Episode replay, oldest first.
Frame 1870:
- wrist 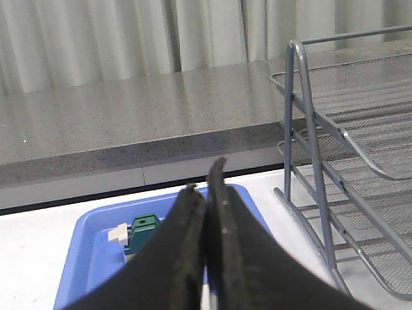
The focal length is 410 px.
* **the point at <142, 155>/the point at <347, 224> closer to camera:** The point at <347, 224>
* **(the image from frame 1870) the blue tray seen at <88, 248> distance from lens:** 595 mm
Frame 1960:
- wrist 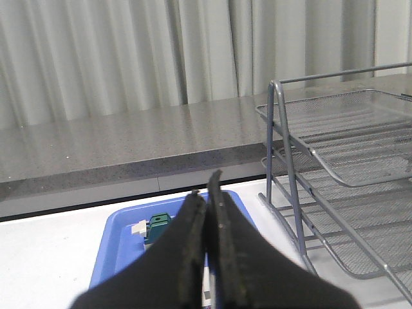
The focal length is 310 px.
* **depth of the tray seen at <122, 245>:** 576 mm
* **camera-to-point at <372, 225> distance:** 528 mm
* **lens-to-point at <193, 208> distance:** 105 mm
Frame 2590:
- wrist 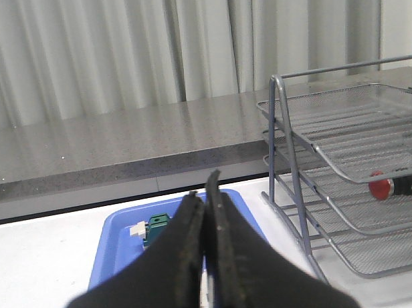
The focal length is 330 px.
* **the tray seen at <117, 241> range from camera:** 599 mm
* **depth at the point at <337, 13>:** 1279 mm
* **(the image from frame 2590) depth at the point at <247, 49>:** 1236 mm
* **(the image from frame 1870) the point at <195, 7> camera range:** 1210 mm
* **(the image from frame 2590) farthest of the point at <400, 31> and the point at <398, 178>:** The point at <400, 31>
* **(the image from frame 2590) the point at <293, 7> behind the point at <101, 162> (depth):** 508 mm
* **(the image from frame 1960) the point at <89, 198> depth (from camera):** 738 mm
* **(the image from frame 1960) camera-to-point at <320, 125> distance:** 608 mm
